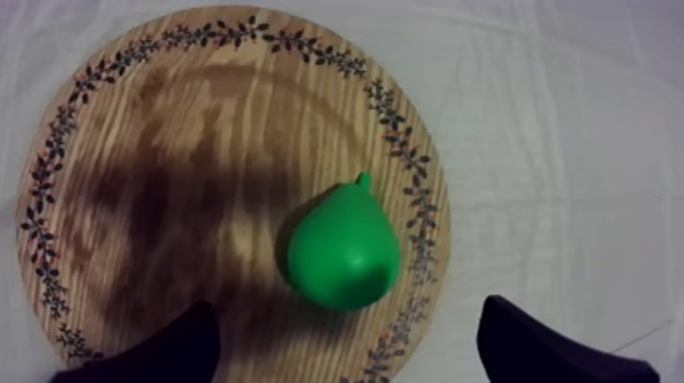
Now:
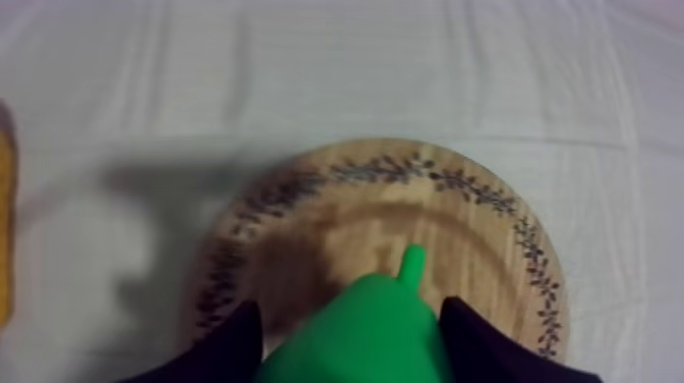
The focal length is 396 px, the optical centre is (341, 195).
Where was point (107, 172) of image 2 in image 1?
out of view
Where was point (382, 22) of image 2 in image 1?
out of view
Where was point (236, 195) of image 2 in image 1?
[77, 66]
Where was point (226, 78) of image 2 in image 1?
out of view
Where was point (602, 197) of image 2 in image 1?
[486, 73]
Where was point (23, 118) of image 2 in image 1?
out of view
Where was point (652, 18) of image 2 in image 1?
out of view
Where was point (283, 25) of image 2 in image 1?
out of view
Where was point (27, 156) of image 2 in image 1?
out of view
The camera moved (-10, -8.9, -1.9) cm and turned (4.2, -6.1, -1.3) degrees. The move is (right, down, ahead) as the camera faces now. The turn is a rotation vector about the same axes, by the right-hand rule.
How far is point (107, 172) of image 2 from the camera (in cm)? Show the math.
Same point in image 1: out of view, so can't triangulate
Estimated depth ≈ 28.6 cm
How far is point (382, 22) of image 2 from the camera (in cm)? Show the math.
Same point in image 1: out of view, so can't triangulate
Estimated depth ≈ 34.0 cm
